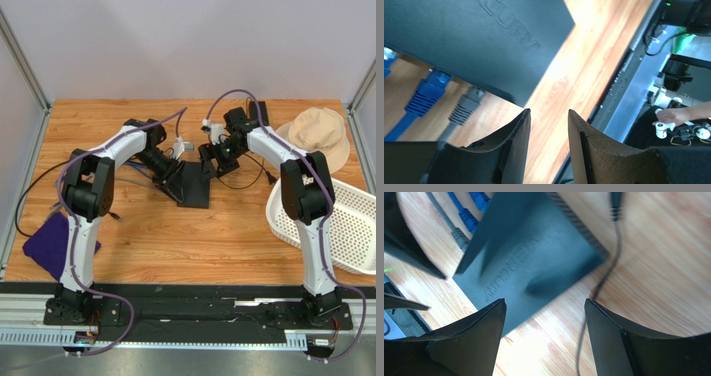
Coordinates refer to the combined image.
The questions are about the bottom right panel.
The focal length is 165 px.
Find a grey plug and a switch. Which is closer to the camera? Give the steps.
Grey plug: pixel (458, 236), depth ≈ 18.5 cm
Switch: pixel (526, 257), depth ≈ 14.1 cm
Depths: 14.1 < 18.5
Closer to the camera: switch
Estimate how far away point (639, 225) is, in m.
0.115
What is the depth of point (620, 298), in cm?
14.0
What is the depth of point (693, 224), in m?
0.101
